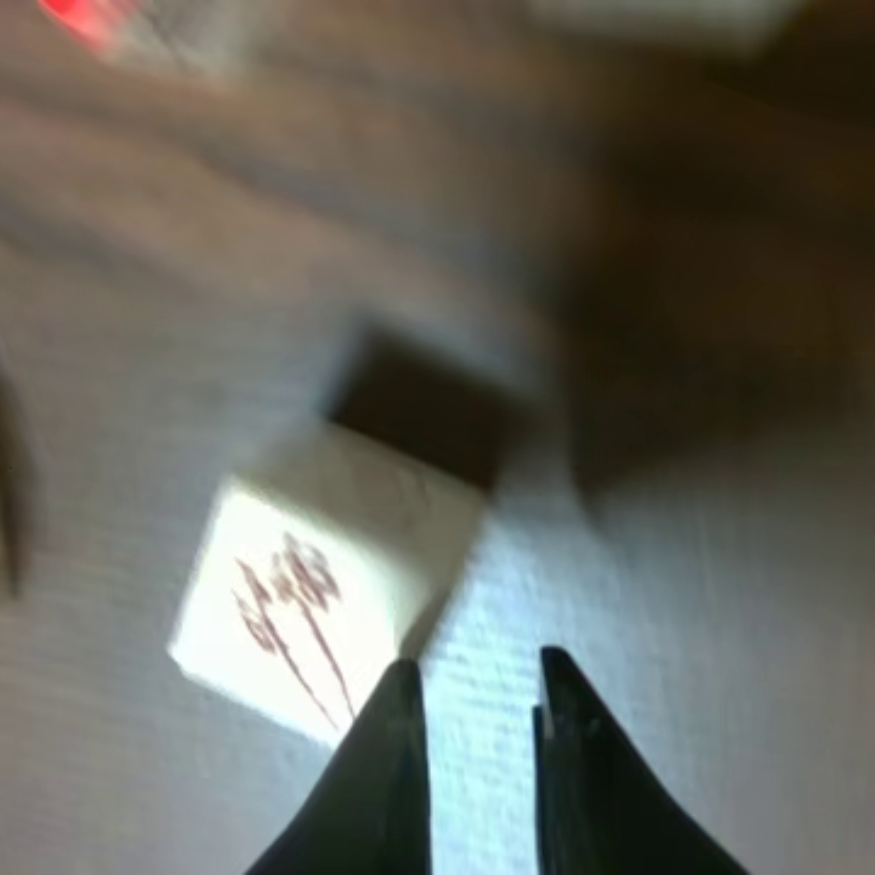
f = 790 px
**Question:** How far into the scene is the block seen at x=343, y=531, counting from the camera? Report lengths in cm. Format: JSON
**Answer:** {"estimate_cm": 9.4}

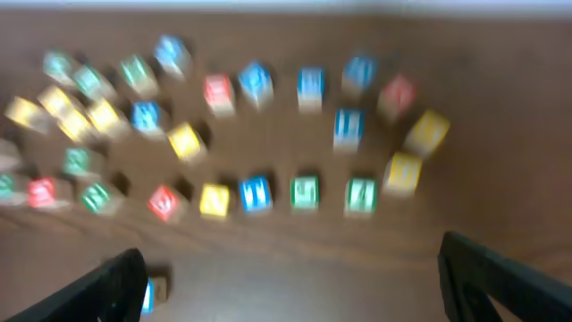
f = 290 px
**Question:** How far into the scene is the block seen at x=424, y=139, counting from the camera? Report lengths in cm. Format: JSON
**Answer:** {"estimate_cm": 32.5}

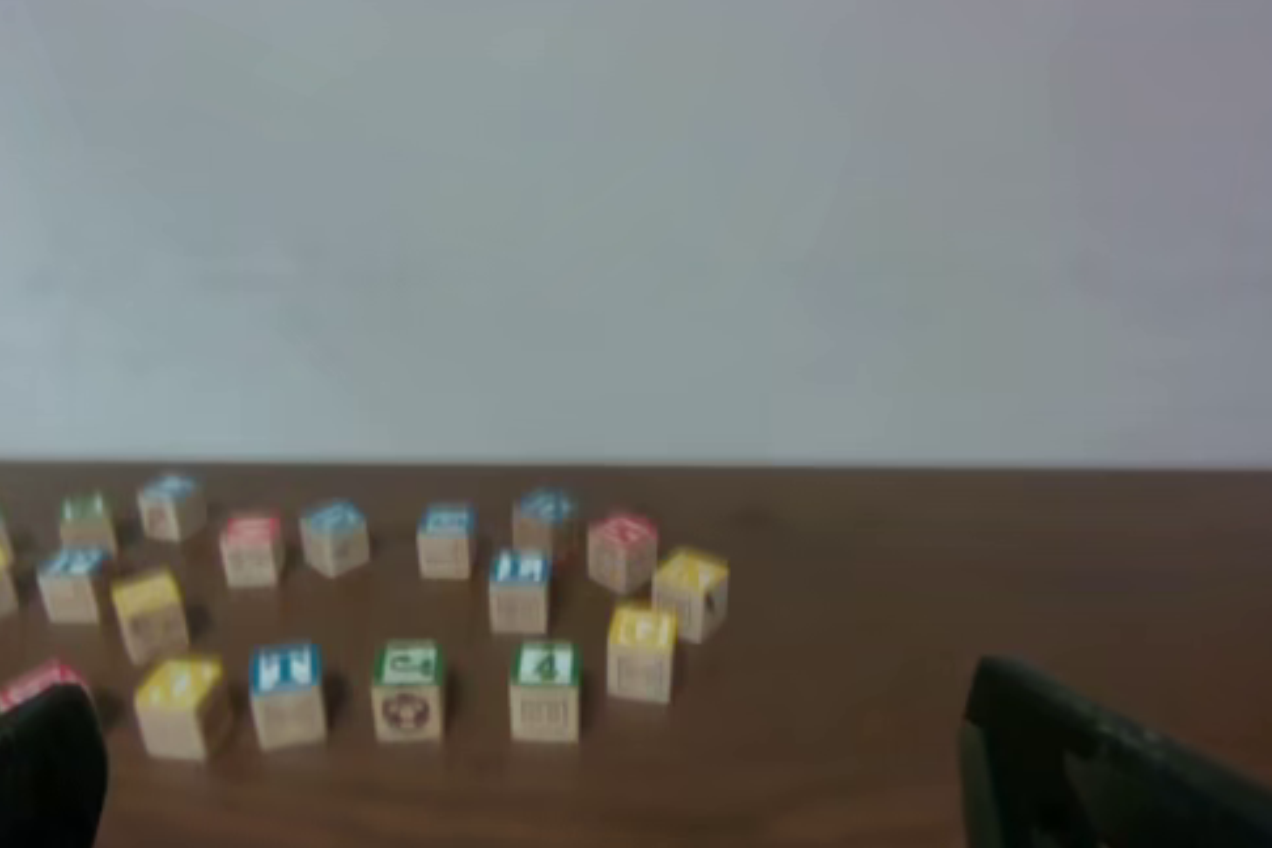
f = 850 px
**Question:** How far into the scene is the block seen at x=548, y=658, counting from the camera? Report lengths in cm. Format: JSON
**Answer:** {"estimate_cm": 38.2}

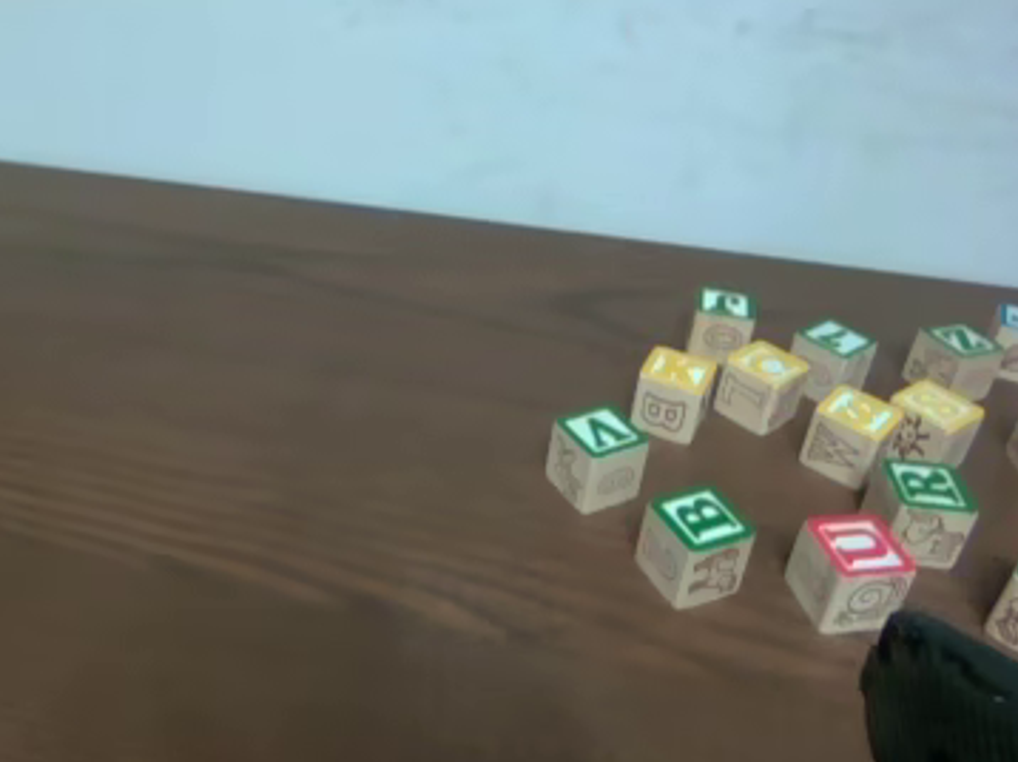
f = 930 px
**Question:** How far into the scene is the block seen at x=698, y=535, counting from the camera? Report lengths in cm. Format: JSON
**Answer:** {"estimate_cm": 33.7}

